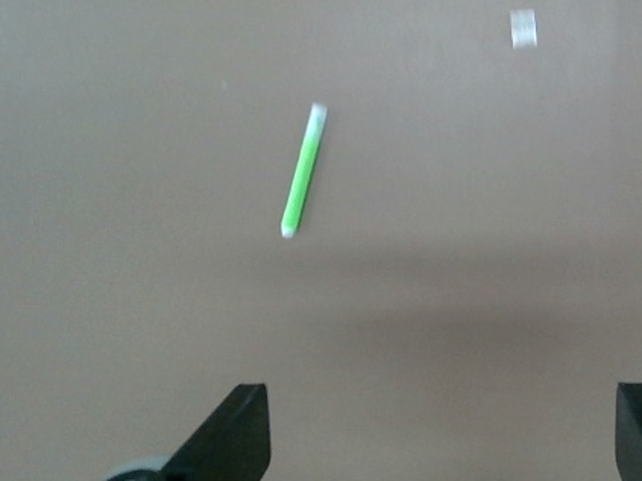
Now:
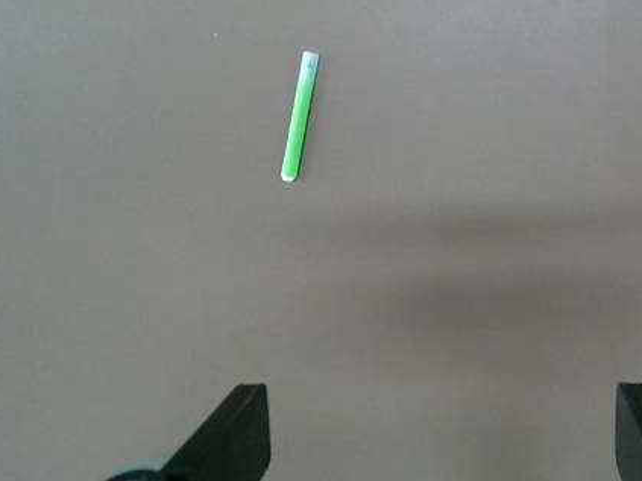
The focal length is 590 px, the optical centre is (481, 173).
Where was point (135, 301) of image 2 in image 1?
[114, 348]
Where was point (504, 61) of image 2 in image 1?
[510, 126]
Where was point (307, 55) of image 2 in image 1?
[316, 109]
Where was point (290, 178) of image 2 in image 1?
[290, 230]
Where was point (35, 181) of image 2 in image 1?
[19, 218]
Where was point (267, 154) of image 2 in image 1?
[267, 203]
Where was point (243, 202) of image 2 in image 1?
[238, 251]
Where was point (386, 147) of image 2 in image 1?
[388, 204]
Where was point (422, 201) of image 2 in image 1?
[421, 258]
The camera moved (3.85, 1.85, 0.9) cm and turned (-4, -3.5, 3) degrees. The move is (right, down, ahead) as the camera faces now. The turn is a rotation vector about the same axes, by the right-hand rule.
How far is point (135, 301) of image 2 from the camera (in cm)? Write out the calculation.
Match in image 1: (114, 348)
Lens distortion: small
Corrected for the turn = (114, 348) rotated by (4, 3.5, -3) degrees = (176, 316)
Parallax in x = 176 - 135 = 41 px
Pixels from centre = 176 - 481 = -305 px
Depth = (focal length * move right - pixels from centre * move ahead) / parallax = (590 * 3.85 - (-305) * 0.9) / 41 = (2271.5 - (-274.5)) / 41 = 2546 / 41 = 62.1 cm
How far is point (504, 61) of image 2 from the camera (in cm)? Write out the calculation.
Match in image 1: (510, 126)
Lens distortion: small
Corrected for the turn = (510, 126) rotated by (4, 3.5, -3) degrees = (543, 81)
Parallax in x = 543 - 504 = 39 px
Pixels from centre = 543 - 481 = 62 px
Depth = (focal length * move right - pixels from centre * move ahead) / parallax = (590 * 3.85 - 62 * 0.9) / 39 = (2271.5 - 55.8) / 39 = 2215.7 / 39 = 56.8 cm
